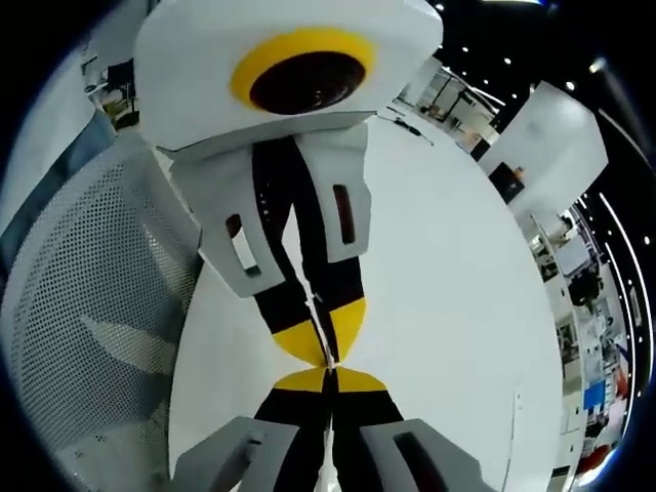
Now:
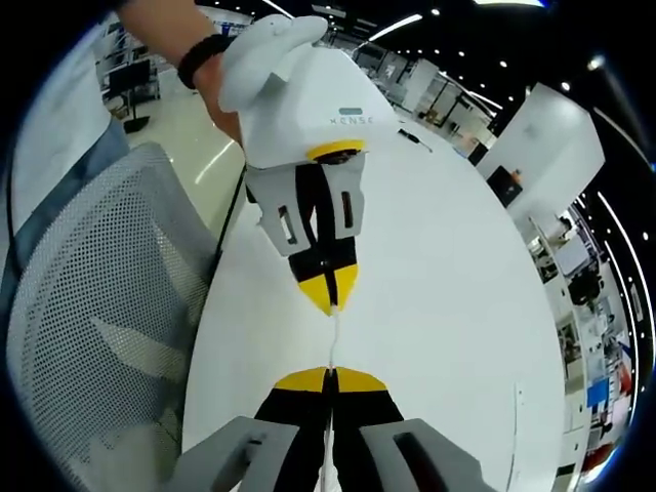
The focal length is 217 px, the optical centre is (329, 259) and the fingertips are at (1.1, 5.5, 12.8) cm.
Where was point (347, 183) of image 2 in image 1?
[346, 169]
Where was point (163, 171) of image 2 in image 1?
[146, 164]
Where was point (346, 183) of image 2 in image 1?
[345, 169]
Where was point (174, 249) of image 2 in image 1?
[160, 244]
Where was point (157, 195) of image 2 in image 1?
[140, 188]
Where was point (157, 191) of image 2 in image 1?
[140, 184]
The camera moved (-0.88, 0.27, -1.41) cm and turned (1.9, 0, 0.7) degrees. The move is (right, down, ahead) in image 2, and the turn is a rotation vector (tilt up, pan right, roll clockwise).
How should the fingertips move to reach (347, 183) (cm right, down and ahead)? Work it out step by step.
Same point in image 1: (346, 169)
Lens distortion: too large to triangulate
Estimated depth ≈ 14.7 cm
Right of the camera ≈ 1.3 cm
Down from the camera ≈ -5.4 cm
Offset = (right, down, depth) − fingertips = (1.3, -5.4, 14.7) − (1.1, 5.5, 12.8) = (0.2, -10.9, 1.9) cm
Between the fingers? no
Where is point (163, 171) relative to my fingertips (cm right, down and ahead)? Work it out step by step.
Same point in image 1: (146, 164)
Lens distortion: too large to triangulate
Estimated depth ≈ 14.9 cm
Right of the camera ≈ -15.9 cm
Down from the camera ≈ -8.4 cm
Offset = (right, down, depth) − fingertips = (-15.9, -8.4, 14.9) − (1.1, 5.5, 12.8) = (-17.0, -13.9, 2.1) cm
Between the fingers? no
